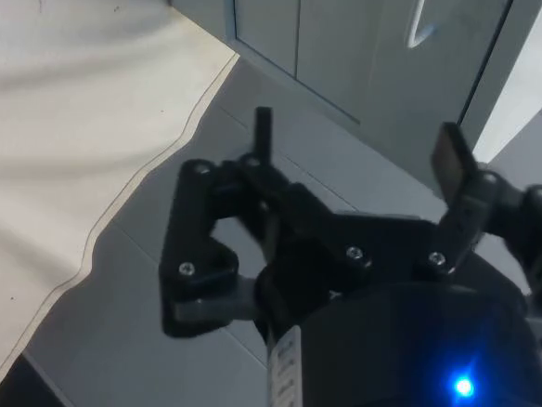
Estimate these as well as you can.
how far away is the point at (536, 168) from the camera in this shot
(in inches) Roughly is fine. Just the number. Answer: 46
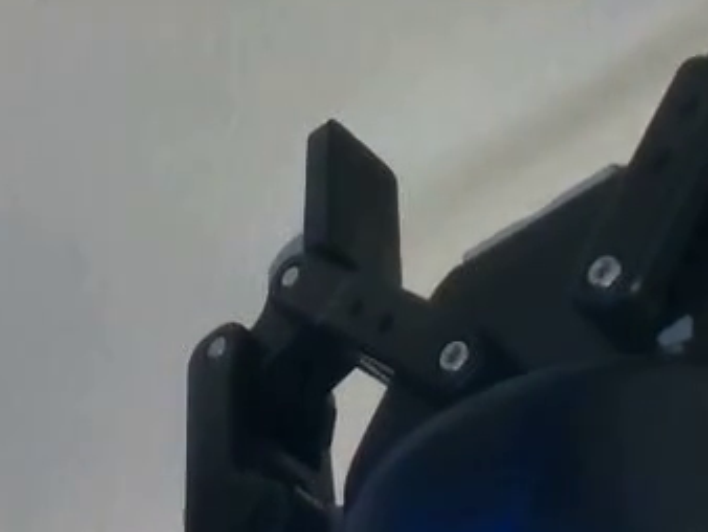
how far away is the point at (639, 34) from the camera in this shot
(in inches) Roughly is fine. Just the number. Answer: 22
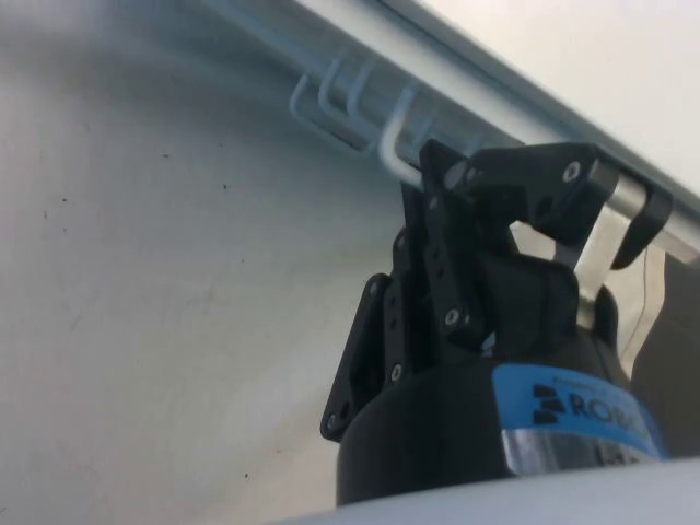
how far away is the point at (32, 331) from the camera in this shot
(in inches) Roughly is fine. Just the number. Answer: 20
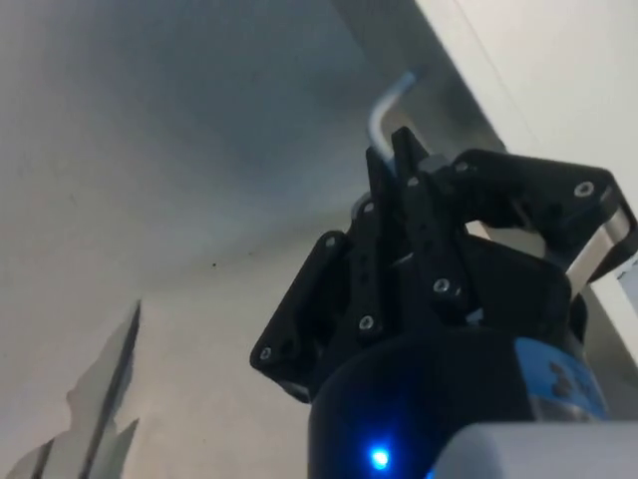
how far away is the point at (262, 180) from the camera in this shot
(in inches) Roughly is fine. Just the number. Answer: 21
